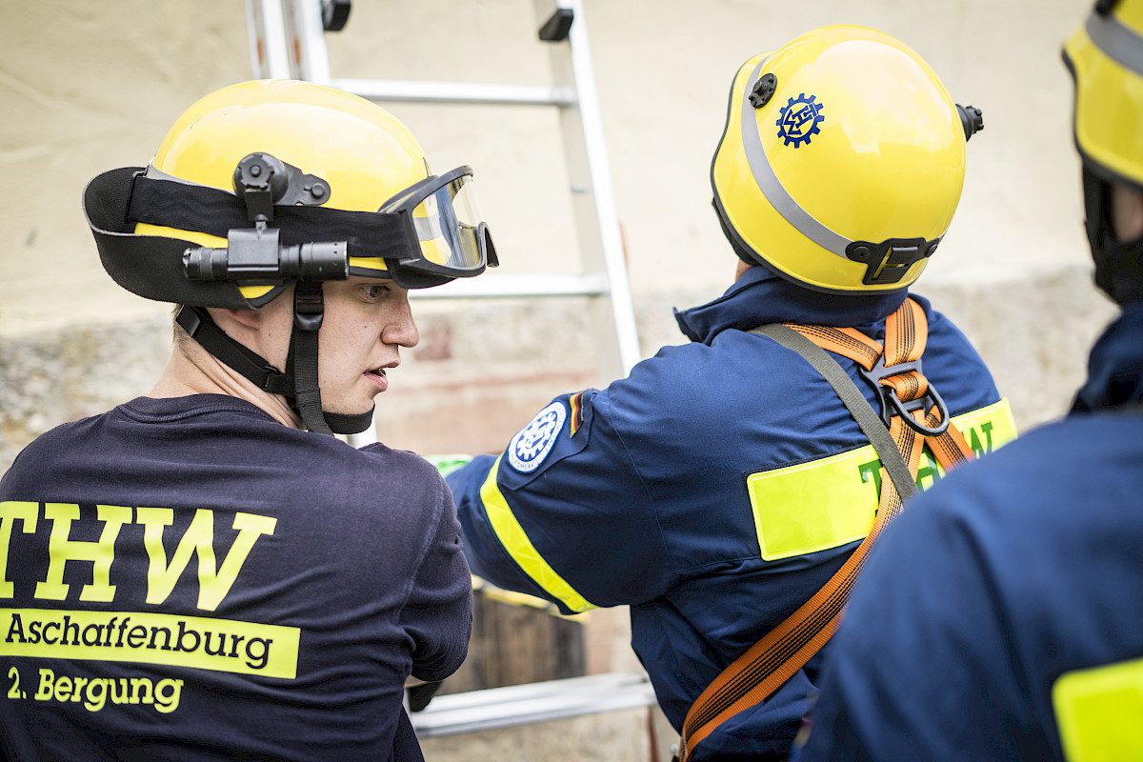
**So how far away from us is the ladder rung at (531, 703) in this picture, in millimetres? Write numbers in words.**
one thousand four hundred thirty-two millimetres

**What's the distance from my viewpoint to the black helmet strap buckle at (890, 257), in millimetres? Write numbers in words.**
one thousand one hundred forty millimetres

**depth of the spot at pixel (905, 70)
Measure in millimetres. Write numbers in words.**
one thousand one hundred thirty-four millimetres

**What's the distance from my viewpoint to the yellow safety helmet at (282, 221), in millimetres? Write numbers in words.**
one thousand three millimetres

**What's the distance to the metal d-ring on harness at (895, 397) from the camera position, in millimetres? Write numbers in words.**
one thousand one hundred eighteen millimetres

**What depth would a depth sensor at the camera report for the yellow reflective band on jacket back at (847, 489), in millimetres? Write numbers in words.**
one thousand ninety-five millimetres

